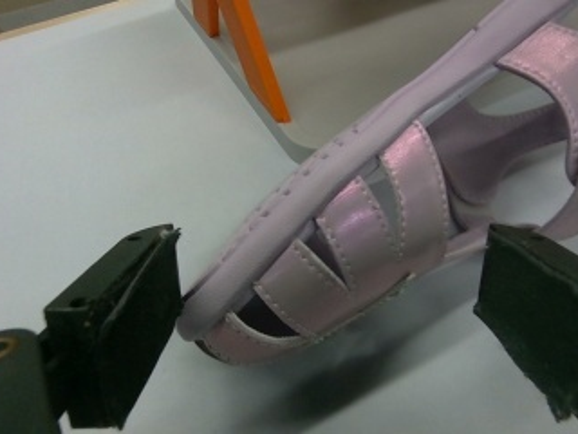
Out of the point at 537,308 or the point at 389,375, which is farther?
the point at 389,375

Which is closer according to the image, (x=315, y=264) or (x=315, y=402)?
(x=315, y=264)

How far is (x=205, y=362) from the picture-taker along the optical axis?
13.5 cm

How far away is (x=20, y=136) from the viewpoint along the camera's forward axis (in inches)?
9.05

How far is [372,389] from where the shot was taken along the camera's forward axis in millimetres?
124

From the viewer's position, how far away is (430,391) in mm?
121

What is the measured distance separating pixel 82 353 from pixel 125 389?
0.043 ft

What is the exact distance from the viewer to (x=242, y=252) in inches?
3.50

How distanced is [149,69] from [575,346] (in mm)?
272

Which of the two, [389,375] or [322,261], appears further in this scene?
[389,375]

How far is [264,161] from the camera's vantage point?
7.69 inches

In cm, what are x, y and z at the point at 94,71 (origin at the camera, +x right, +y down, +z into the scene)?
(-13.2, -9.9, 26.9)

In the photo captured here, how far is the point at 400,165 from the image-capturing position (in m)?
0.087

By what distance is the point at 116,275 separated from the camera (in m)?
0.072

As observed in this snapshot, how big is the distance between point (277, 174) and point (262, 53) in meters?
0.057

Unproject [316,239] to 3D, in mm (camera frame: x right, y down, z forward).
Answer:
(6, 5, 89)

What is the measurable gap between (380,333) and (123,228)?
0.119 meters

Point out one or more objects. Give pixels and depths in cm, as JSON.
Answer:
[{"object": "orange leg", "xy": [251, 53], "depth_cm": 18.4}]
